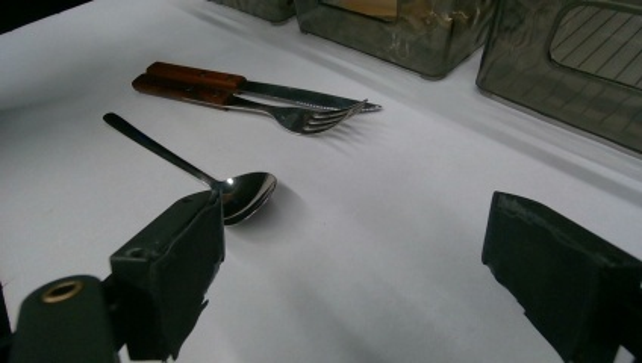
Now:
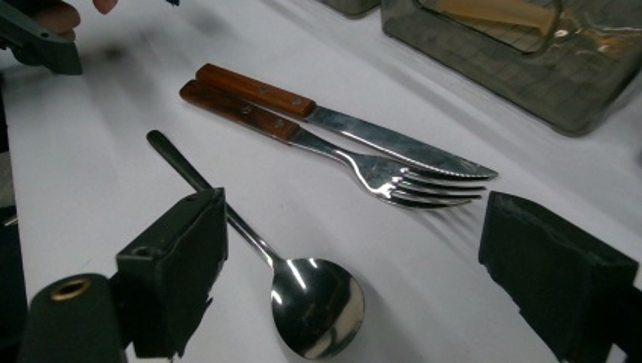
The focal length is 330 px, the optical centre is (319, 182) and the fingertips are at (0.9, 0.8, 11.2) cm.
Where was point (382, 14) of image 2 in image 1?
[297, 17]
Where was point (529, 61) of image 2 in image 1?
[392, 28]
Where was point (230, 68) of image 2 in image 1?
[175, 63]
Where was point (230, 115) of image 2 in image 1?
[176, 95]
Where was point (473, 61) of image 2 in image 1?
[362, 38]
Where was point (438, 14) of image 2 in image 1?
[333, 6]
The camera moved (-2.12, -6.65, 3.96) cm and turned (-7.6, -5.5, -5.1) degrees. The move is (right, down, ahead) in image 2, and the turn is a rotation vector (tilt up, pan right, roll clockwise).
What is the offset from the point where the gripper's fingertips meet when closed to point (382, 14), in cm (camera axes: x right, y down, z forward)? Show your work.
In image 1: (297, 17)
Lens distortion: small
With the camera's turn undone = (297, 17) rotated by (7.6, 5.5, 5.1) degrees = (346, -42)
Parallax in y = -42 - 14 = -56 px
Pixels from centre = -42 - 182 = -224 px
Depth = (focal length × move down - pixels from centre × move ahead) / parallax = (330 × (-6.65) - (-224) × 3.96) / (-56) = (-2194.5 - (-887.04)) / (-56) = -1307.46 / (-56) = 23.3 cm
Right of the camera ≈ 4.4 cm
Down from the camera ≈ -12.1 cm
Offset = (right, down, depth) - fingertips = (4.4, -12.1, 23.3) - (0.9, 0.8, 11.2) = (3.5, -12.9, 12.1) cm
Between the fingers? no
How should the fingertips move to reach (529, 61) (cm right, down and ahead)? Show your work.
In image 1: (392, 28)
Lens distortion: small
With the camera's turn undone = (392, 28) rotated by (7.6, 5.5, 5.1) degrees = (450, -25)
Parallax in y = -25 - 61 = -86 px
Pixels from centre = -25 - 182 = -207 px
Depth = (focal length × move down - pixels from centre × move ahead) / parallax = (330 × (-6.65) - (-207) × 3.96) / (-86) = (-2194.5 - (-819.72)) / (-86) = -1374.78 / (-86) = 16.0 cm
Right of the camera = (x - centre x) × depth / focal length = (529 - 319) × 16.0 / 330 = 10.2 cm
Down from the camera = (y - centre y) × depth / focal length = (61 - 182) × 16.0 / 330 = -5.9 cm
Offset = (right, down, depth) - fingertips = (10.2, -5.9, 16.0) - (0.9, 0.8, 11.2) = (9.3, -6.7, 4.8) cm
Between the fingers? no
